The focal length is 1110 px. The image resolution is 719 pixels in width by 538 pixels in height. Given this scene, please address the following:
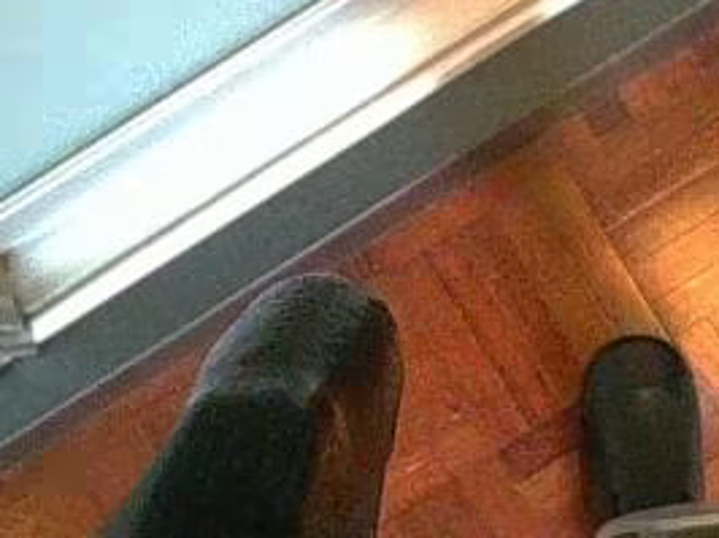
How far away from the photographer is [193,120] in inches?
23.37

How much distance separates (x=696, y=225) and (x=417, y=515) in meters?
0.24

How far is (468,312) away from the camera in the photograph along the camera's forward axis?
658 millimetres

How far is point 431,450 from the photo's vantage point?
662 mm

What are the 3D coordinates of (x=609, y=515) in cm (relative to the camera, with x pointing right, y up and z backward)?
(14.1, -14.1, -61.3)

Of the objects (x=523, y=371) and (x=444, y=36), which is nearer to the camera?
(x=444, y=36)

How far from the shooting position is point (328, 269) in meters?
0.66

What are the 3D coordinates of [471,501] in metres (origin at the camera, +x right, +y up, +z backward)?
(0.067, -0.139, -0.657)

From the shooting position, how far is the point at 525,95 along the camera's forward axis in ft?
1.90

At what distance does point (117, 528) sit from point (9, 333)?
571 mm

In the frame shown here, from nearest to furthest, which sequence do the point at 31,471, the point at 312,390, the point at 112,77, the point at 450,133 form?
the point at 312,390 → the point at 112,77 → the point at 450,133 → the point at 31,471

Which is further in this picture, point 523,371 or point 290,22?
point 523,371

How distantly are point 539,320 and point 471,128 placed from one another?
13.2 cm

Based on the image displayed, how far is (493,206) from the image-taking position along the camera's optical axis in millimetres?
655

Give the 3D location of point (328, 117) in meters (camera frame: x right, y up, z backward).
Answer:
(-0.015, 0.079, -0.589)

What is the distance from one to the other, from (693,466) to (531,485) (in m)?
0.10

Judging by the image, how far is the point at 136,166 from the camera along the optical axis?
604mm

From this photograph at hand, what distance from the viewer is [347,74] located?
0.58 m

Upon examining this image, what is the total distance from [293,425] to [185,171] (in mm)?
538

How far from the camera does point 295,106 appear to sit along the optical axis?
58.8 cm

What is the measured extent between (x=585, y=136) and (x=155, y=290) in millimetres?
258

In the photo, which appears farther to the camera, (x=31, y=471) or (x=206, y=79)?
(x=31, y=471)

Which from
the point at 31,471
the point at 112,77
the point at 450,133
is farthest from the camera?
the point at 31,471
